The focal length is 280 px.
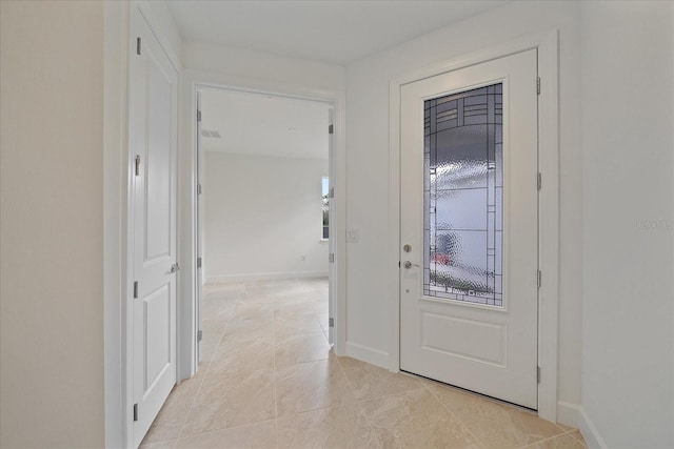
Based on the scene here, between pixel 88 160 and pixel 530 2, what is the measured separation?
2.50 metres

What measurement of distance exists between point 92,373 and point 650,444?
220cm

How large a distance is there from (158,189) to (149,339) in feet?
2.77

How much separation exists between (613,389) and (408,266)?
1.19 m

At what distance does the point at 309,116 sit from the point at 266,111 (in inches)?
21.9

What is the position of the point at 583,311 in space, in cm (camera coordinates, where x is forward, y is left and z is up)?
(153, -136, -48)

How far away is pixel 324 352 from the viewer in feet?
8.43

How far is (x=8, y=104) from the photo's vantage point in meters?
1.09

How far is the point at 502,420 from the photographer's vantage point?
165cm

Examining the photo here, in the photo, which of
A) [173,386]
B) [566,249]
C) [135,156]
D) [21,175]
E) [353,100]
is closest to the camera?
[21,175]

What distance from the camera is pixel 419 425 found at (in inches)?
64.2

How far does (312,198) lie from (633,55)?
5.57 m

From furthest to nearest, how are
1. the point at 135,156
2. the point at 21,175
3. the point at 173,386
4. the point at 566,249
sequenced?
1. the point at 173,386
2. the point at 566,249
3. the point at 135,156
4. the point at 21,175

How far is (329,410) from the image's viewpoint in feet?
5.76

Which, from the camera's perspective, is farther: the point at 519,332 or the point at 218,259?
the point at 218,259

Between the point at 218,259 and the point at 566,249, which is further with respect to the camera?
the point at 218,259

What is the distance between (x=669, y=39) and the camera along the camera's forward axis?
3.13 ft

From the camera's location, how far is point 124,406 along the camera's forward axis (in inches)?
50.2

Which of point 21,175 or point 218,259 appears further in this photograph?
point 218,259

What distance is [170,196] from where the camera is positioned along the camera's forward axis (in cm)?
185

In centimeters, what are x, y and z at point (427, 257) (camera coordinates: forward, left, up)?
(207, -67, -24)

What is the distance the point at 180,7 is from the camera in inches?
71.2

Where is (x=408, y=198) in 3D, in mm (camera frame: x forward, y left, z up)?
(2121, -539, 200)
